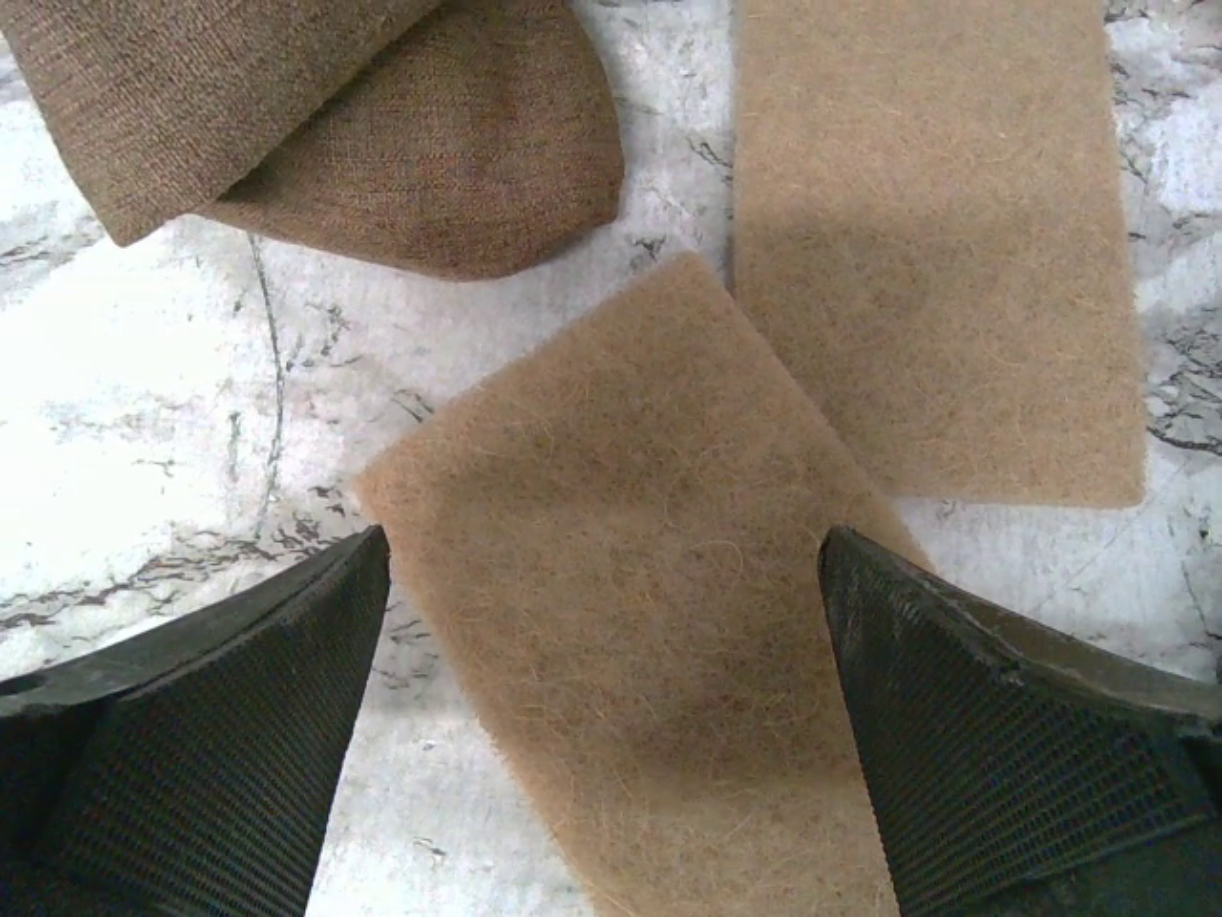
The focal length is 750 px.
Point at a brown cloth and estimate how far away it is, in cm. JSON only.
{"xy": [604, 520], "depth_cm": 16.7}
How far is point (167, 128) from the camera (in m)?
0.122
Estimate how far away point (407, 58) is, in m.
0.159
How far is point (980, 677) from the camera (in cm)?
8.4
